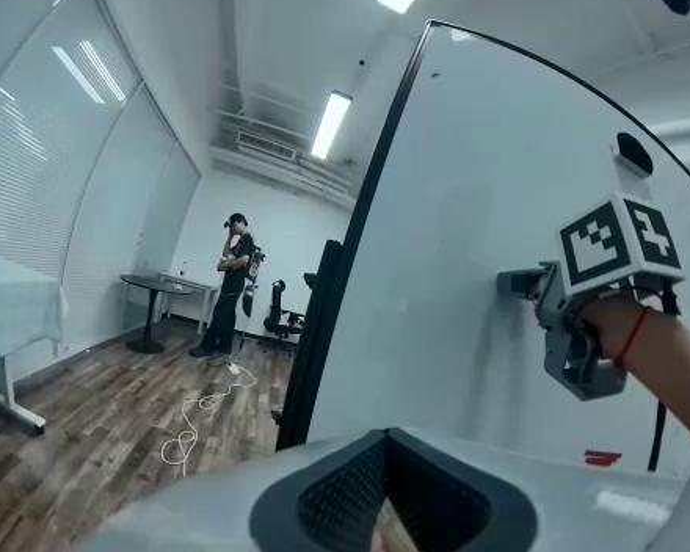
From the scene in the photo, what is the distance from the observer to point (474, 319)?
0.925ft

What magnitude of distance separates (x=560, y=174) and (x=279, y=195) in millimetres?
4289

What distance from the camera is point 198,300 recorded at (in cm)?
363.3

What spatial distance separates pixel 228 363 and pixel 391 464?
305.0 centimetres

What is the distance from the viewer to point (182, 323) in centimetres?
353.8

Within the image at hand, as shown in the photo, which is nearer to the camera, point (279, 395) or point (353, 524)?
point (353, 524)

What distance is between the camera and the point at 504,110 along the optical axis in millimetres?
321

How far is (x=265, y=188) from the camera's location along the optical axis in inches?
160.54

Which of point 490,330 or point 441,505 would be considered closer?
point 441,505

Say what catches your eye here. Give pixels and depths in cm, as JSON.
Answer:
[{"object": "whiteboard", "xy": [482, 185], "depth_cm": 30.7}]

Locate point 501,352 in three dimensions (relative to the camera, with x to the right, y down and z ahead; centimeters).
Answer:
(21.2, 10.1, 26.9)

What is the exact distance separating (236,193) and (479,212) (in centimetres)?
438.6

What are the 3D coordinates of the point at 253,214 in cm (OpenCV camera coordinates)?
(-156.1, -106.5, 395.9)

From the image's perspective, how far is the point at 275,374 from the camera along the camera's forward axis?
2675mm

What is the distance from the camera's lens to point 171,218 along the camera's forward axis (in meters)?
3.050

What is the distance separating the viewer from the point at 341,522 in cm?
5.8

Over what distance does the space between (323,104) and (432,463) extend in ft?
11.370

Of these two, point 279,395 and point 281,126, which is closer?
point 279,395
